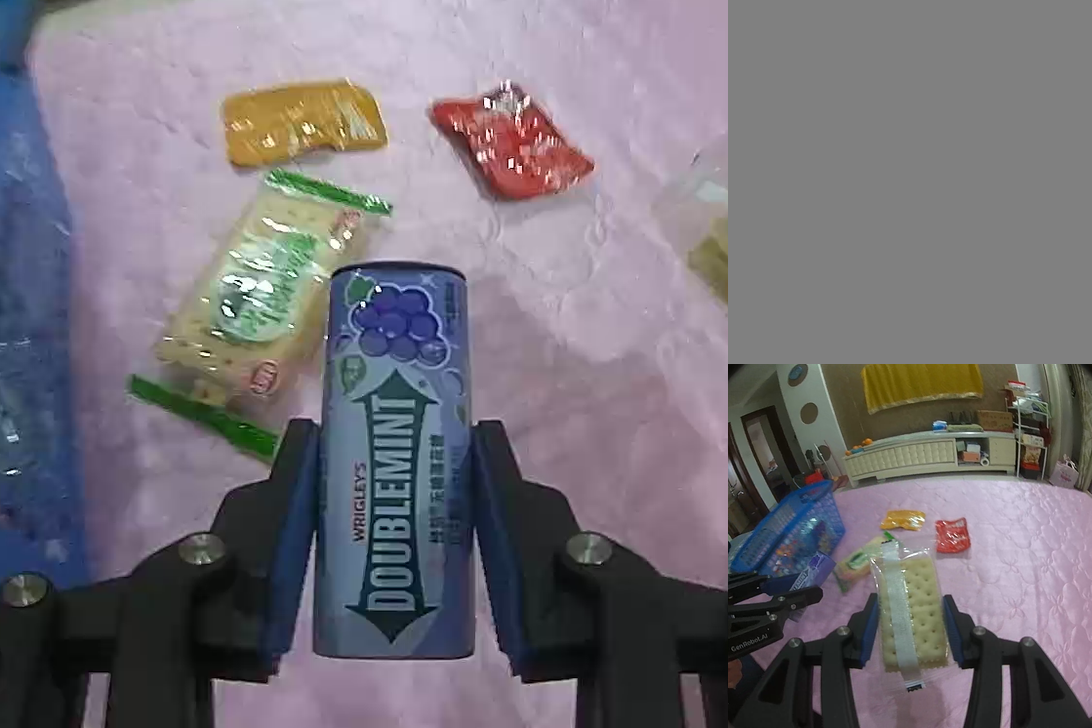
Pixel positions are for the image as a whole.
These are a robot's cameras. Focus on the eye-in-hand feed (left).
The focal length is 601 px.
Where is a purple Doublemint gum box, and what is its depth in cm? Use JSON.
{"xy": [393, 464], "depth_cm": 10.1}
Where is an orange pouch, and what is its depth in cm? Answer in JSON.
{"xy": [304, 121], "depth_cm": 32.2}
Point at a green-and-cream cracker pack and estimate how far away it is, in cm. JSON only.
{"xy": [263, 297], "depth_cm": 24.1}
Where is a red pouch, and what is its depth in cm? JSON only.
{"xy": [514, 145], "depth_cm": 31.3}
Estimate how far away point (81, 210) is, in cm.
28.3
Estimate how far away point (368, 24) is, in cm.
39.6
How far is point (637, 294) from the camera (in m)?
0.266
